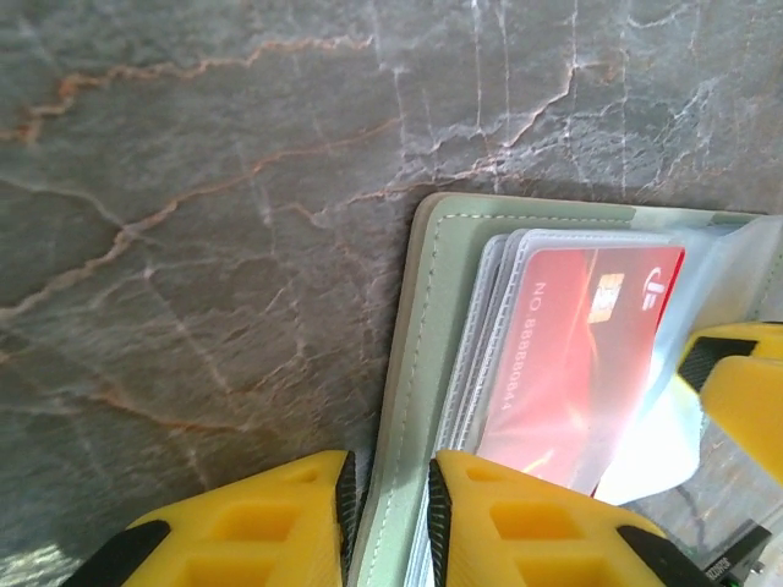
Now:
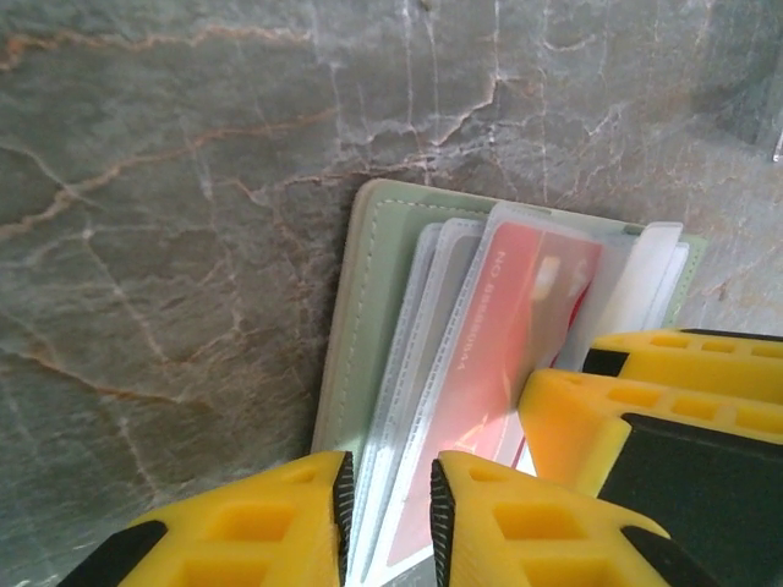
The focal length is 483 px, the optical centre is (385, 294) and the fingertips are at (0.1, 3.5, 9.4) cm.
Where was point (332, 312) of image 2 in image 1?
[393, 333]
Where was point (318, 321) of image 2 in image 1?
[383, 340]
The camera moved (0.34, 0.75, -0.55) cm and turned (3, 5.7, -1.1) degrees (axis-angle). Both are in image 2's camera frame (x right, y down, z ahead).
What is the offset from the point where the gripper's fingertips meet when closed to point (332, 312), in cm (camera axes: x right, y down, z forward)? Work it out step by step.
In image 1: (393, 333)
Lens distortion: small
Corrected for the turn = (393, 333) rotated by (-3, -5.7, 1.1) degrees = (344, 358)
Shift in y = 358 − 312 = 46 px
Pixels from centre = 358 − 294 = 64 px
Depth = (focal length × move down − pixels from centre × move ahead) ÷ shift = (483 × 0.75 − 64 × (-0.55)) ÷ 46 = (362.25 − (-35.2)) ÷ 46 = 397.45 ÷ 46 = 8.6 cm
Right of the camera = (x − centre x) × depth ÷ focal length = (332 − 385) × 8.6 ÷ 483 = -0.9 cm
Down from the camera = (y − centre y) × depth ÷ focal length = (312 − 294) × 8.6 ÷ 483 = 0.3 cm
Offset = (right, down, depth) − fingertips = (-0.9, 0.3, 8.6) − (0.1, 3.5, 9.4) = (-1.0, -3.2, -0.8) cm
Between the fingers? no
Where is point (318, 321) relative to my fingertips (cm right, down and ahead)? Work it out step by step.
In image 1: (383, 340)
Lens distortion: small
Corrected for the turn = (383, 340) rotated by (-3, -5.7, 1.1) degrees = (333, 366)
Shift in y = 366 − 321 = 45 px
Pixels from centre = 366 − 294 = 72 px
Depth = (focal length × move down − pixels from centre × move ahead) ÷ shift = (483 × 0.75 − 72 × (-0.55)) ÷ 45 = (362.25 − (-39.6)) ÷ 45 = 401.85 ÷ 45 = 8.9 cm
Right of the camera = (x − centre x) × depth ÷ focal length = (318 − 385) × 8.9 ÷ 483 = -1.2 cm
Down from the camera = (y − centre y) × depth ÷ focal length = (321 − 294) × 8.9 ÷ 483 = 0.5 cm
Offset = (right, down, depth) − fingertips = (-1.2, 0.5, 8.9) − (0.1, 3.5, 9.4) = (-1.3, -3.0, -0.5) cm
Between the fingers? no
